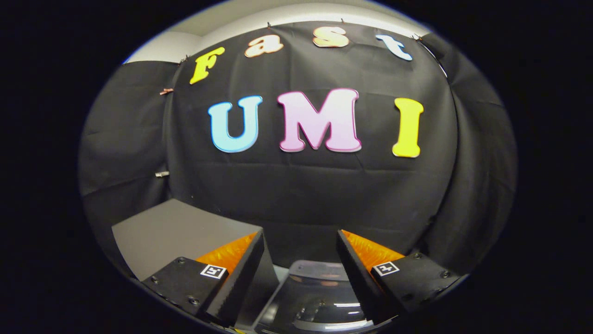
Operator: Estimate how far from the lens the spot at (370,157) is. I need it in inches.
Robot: Its depth is about 24.7 in.
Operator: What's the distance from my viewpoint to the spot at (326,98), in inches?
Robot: That's 23.2 in.
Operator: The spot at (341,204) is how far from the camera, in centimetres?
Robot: Estimated at 71.2 cm.
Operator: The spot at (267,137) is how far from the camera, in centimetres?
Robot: 67.7 cm or so.
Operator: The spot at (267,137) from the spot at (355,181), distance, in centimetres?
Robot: Looks like 47.8 cm.
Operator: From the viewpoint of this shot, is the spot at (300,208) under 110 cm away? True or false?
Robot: True
